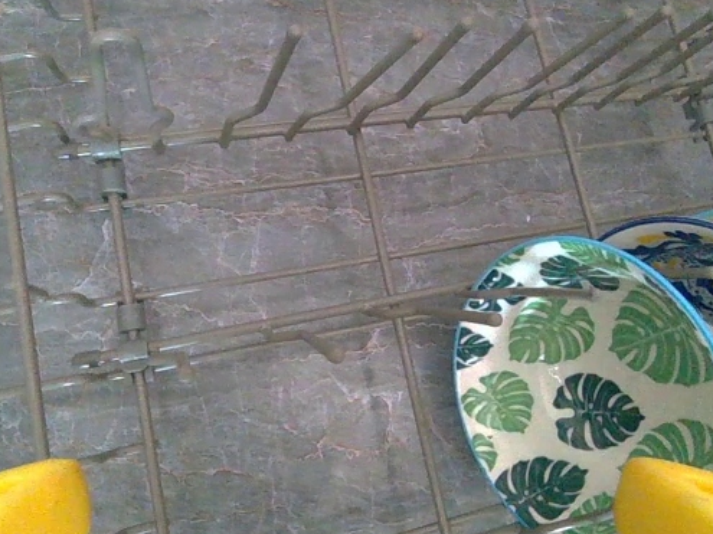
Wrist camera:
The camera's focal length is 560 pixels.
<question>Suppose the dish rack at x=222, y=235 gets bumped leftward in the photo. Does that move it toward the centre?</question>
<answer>no</answer>
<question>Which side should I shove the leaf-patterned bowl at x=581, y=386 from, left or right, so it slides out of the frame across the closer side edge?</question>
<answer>left</answer>
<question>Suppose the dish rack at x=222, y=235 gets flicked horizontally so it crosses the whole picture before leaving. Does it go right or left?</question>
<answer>right</answer>
